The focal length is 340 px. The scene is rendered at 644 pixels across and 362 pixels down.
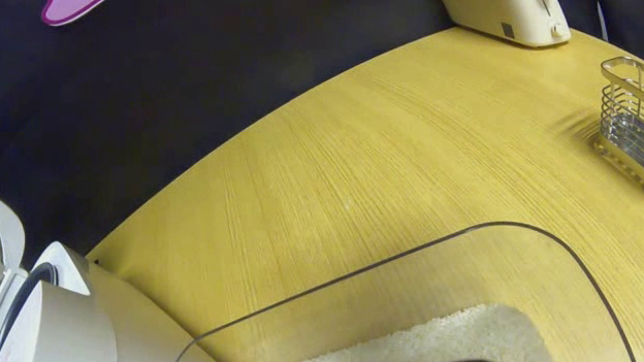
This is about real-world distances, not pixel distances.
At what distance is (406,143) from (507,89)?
0.173m

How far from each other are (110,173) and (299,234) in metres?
0.322

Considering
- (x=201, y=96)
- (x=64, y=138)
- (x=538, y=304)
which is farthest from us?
(x=201, y=96)

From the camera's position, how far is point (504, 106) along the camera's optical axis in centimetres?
34.8

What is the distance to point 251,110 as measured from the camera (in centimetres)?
49.9

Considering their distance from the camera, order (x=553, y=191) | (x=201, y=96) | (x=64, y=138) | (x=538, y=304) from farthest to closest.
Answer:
1. (x=201, y=96)
2. (x=64, y=138)
3. (x=553, y=191)
4. (x=538, y=304)

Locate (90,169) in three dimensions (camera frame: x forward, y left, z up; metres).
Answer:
(0.408, 0.335, 0.041)

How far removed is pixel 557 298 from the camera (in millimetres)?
187

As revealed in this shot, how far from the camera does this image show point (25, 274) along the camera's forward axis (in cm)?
24.9

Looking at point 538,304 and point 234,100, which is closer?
point 538,304

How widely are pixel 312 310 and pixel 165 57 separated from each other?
0.375 m

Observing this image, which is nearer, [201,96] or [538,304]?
[538,304]

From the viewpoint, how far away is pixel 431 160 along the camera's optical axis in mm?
336

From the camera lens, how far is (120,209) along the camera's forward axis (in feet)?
1.615

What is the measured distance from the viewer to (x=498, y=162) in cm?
29.9

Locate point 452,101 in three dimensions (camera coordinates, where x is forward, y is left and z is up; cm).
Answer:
(38.8, -16.3, 12.1)

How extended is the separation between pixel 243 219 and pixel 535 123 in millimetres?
370

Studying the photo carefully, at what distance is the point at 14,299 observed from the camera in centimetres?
22.2

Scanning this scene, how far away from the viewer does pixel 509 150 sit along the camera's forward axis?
30.4cm

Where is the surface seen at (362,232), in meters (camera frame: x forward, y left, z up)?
(0.308, -0.039, -0.054)

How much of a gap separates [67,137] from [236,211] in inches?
10.39

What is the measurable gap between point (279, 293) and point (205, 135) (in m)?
0.312

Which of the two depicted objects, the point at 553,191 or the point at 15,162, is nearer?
the point at 553,191
